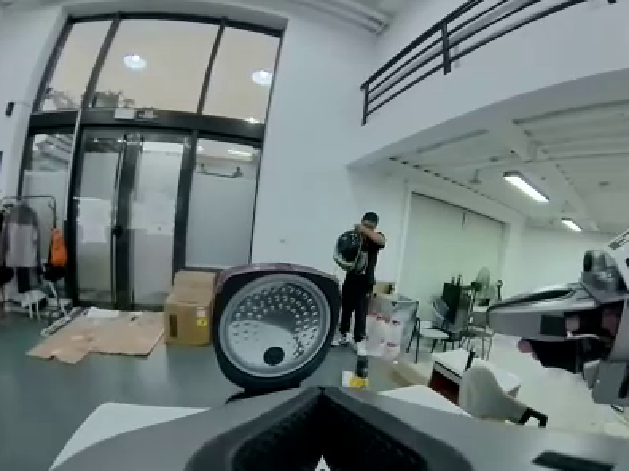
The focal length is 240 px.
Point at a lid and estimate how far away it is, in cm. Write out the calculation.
Pixel: (276, 326)
Edges: (210, 328), (335, 328)
Span in the image = 335 − 210 = 125 px
Real span ≈ 25.8 cm
Distance = focal length × real span ÷ span in the image = 240 × 25.8 ÷ 125 = 49.5 cm
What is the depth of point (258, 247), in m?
3.03
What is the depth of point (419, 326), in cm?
332.7
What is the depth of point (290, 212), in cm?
308.8
